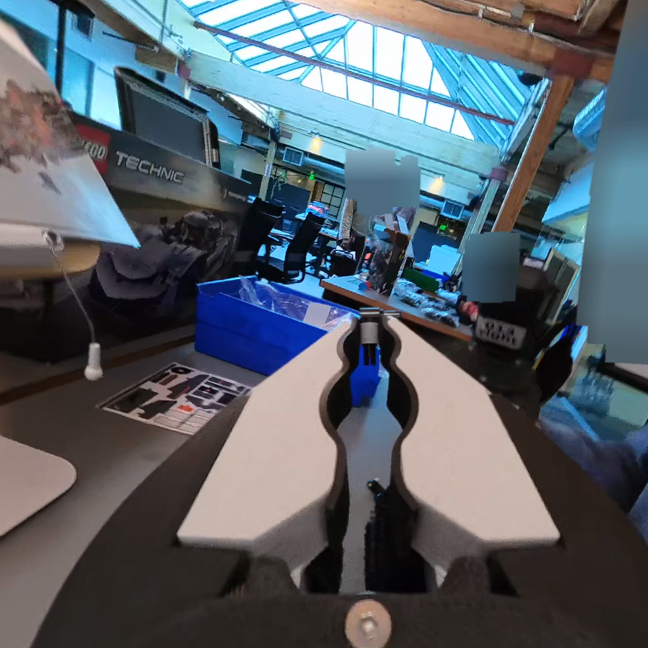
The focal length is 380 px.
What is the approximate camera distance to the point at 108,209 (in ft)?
1.230

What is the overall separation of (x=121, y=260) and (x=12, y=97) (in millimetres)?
209

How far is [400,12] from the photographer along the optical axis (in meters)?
3.867

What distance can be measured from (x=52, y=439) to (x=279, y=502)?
367 millimetres

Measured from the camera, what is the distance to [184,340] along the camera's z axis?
2.106 feet

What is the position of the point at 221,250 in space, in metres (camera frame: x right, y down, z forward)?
(-0.177, -0.126, 0.739)

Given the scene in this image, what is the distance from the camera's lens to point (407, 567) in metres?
0.246

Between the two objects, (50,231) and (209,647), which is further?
(50,231)

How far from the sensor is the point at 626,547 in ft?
0.173

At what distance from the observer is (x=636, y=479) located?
36.7 cm

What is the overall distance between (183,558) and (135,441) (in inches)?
14.02

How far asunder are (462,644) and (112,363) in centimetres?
54.2

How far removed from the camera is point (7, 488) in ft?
0.945

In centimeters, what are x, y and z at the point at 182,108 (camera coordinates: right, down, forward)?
(-27.1, -41.8, 85.1)

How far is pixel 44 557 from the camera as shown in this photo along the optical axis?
24.8 centimetres

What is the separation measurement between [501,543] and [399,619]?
0.022 metres

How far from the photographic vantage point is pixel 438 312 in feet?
5.897

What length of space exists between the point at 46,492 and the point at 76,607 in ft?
0.976

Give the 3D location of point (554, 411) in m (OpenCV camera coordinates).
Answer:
(2.222, 0.853, 3.348)
